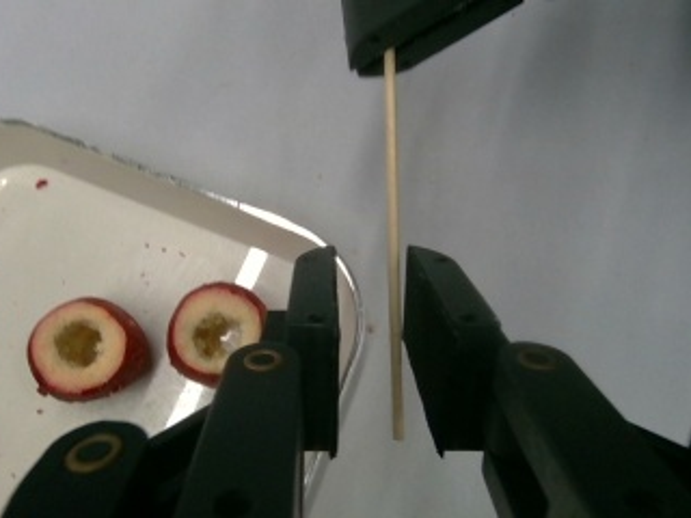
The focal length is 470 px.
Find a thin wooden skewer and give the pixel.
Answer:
(391,216)

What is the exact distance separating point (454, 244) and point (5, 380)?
0.500ft

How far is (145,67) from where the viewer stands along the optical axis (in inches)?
6.79

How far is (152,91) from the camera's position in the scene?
0.170m

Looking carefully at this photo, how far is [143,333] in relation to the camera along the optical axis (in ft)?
0.482

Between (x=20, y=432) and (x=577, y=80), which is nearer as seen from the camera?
(x=20, y=432)

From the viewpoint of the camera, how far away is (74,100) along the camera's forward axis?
168mm

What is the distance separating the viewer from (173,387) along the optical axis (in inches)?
5.67

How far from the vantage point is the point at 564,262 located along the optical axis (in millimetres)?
165

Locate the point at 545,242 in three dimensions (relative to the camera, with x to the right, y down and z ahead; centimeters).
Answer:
(6.9, -0.6, 16.6)

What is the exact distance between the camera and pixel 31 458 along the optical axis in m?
0.136

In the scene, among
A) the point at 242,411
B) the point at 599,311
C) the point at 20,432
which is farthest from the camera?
the point at 599,311

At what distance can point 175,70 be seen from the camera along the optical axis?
0.173 meters

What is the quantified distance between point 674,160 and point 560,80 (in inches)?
1.98

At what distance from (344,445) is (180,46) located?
15.6cm

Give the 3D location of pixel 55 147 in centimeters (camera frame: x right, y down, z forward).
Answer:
(-9.5, -3.6, 14.7)

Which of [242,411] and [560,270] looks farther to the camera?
[560,270]
